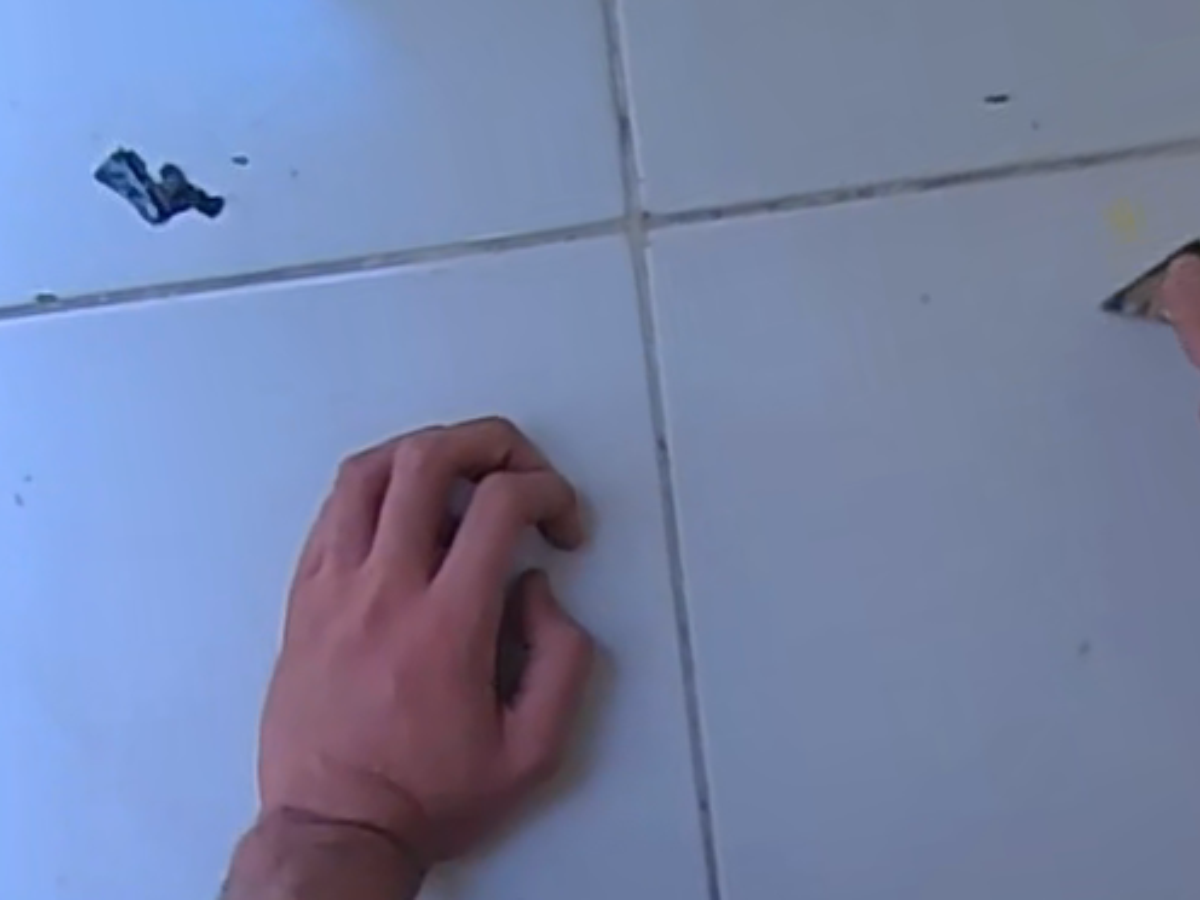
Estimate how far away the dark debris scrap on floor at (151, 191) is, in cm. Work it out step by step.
Opposite edges: (114, 150), (213, 218)
Real span ~ 4.1 cm
Span in the image = sqrt((213 - 114)**2 + (218 - 150)**2) = 120 px
Focal length ~ 1550 px
Depth = focal length * real span / span in the image = 1550 * 4.1 / 120 = 53.0 cm
